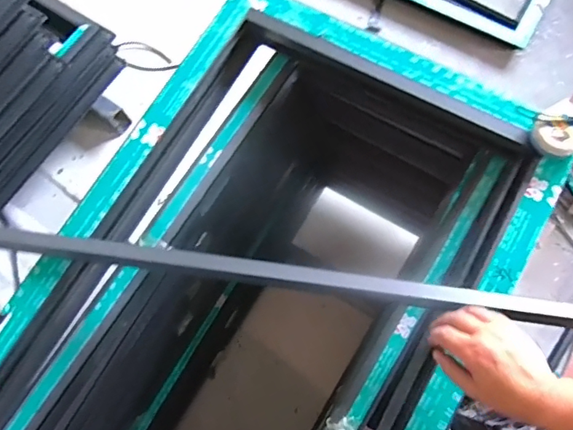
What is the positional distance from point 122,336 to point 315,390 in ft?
2.518

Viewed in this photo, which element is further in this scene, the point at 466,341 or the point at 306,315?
the point at 306,315

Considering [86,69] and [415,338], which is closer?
[415,338]

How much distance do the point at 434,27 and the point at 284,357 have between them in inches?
50.19

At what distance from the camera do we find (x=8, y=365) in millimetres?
658

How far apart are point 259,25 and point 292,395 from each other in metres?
1.035

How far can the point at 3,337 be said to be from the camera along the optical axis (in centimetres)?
64.4

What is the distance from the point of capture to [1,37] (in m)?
1.208

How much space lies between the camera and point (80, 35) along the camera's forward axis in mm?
1394

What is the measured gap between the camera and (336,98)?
952 mm

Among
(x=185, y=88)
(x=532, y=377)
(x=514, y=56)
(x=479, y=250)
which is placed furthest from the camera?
(x=514, y=56)

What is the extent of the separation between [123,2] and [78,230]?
140.3 centimetres

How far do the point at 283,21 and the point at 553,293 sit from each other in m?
1.174

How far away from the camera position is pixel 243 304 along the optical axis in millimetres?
1303

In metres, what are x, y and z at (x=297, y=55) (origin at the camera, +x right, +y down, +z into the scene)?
(0.020, -0.265, 0.814)

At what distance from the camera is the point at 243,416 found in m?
1.346

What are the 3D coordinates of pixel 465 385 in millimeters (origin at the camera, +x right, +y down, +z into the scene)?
(189, 180, 491)

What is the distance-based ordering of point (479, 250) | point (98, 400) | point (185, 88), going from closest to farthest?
point (479, 250) → point (185, 88) → point (98, 400)

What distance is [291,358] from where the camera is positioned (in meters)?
1.368

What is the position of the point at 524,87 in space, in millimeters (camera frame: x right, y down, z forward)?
(869, -460, 1739)

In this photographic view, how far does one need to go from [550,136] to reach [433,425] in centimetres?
41.7

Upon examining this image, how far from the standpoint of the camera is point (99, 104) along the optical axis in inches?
60.55

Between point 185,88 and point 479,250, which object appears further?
point 185,88
